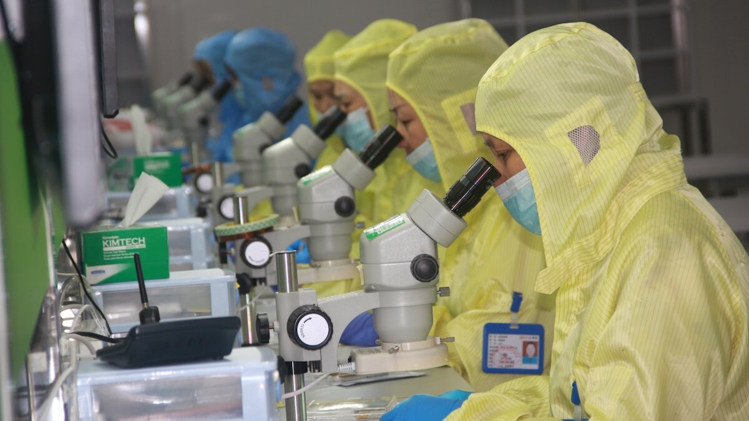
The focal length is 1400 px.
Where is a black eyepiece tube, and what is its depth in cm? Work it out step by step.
Position in the image: (471, 187)
Edge pixels: (450, 209), (490, 164)
Span in the image = √((490 − 450)² + (209 − 164)²) = 60 px
Real span ≈ 7.9 cm
Distance = focal length × real span / span in the image = 1400 × 7.9 / 60 = 184.3 cm
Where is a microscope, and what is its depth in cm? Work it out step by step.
Position in the image: (314, 226)
Edge pixels: (240, 293), (397, 133)
Span in the image = √((397 − 240)² + (293 − 133)²) = 224 px
Real span ≈ 38.6 cm
Distance = focal length × real span / span in the image = 1400 × 38.6 / 224 = 241.2 cm
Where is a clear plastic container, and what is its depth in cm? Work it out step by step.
Position in the image: (171, 297)
Edge pixels: (98, 305), (235, 290)
Span in the image = √((235 − 98)² + (305 − 290)²) = 138 px
Real span ≈ 19.3 cm
Distance = focal length × real span / span in the image = 1400 × 19.3 / 138 = 195.8 cm
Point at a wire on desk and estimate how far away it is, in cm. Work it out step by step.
Position in the image: (86, 286)
Edge pixels: (62, 239), (111, 334)
Span in the image = √((111 − 62)² + (334 − 239)²) = 107 px
Real span ≈ 14.6 cm
Distance = focal length × real span / span in the image = 1400 × 14.6 / 107 = 191.0 cm
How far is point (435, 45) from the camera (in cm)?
255.5
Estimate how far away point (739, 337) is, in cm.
169.5
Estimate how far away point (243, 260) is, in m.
2.237
